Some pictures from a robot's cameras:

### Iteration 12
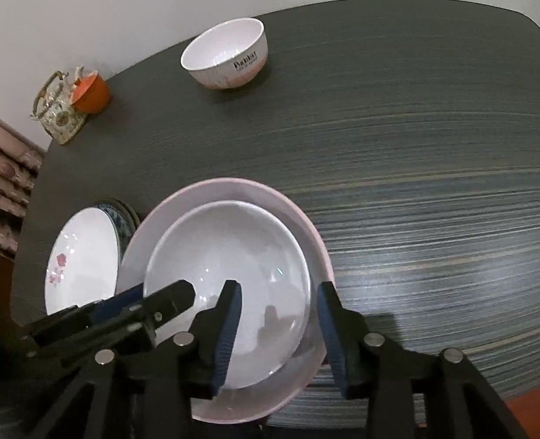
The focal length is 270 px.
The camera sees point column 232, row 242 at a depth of 7.1 inches.
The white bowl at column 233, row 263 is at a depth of 7.1 inches.
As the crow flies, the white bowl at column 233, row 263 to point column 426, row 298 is 5.7 inches.

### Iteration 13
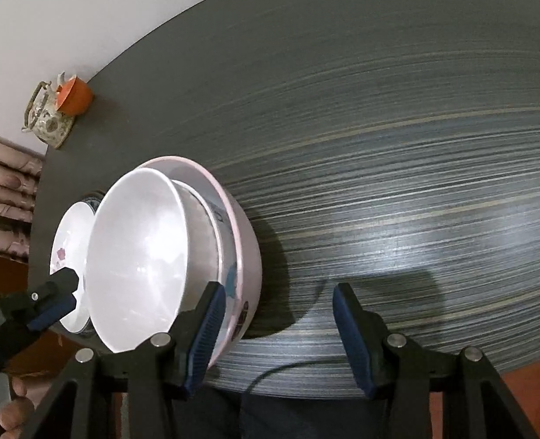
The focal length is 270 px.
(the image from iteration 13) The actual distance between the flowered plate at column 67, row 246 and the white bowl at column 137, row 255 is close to 9.2 inches.
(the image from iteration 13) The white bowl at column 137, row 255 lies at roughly 7.3 inches from the camera.

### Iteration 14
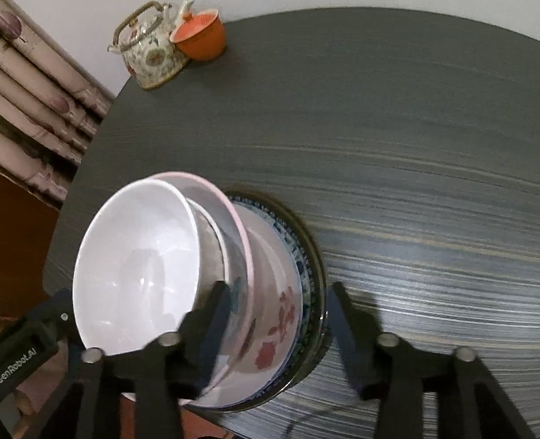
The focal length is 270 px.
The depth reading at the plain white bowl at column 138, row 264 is 6.5 inches.
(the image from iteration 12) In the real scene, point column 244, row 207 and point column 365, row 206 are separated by 4.3 inches, point to point.
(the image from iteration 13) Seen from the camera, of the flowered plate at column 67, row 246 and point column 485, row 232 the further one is the flowered plate at column 67, row 246.
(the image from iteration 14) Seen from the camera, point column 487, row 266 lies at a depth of 6.1 inches.
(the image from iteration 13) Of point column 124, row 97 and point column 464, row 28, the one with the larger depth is point column 124, row 97.
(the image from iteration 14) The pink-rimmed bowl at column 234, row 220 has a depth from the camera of 5.1 inches.
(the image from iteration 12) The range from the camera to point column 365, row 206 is 8.5 inches.
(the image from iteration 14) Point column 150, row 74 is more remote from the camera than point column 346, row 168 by 6.1 inches.
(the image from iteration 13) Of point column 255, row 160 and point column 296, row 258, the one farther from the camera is point column 255, row 160.
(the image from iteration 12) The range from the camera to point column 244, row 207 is 6.4 inches.
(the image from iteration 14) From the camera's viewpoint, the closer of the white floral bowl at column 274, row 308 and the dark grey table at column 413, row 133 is the white floral bowl.
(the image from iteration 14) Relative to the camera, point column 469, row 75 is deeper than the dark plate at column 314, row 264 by 1.3 inches.
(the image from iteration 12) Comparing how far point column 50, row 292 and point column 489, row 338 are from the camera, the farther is point column 50, row 292.
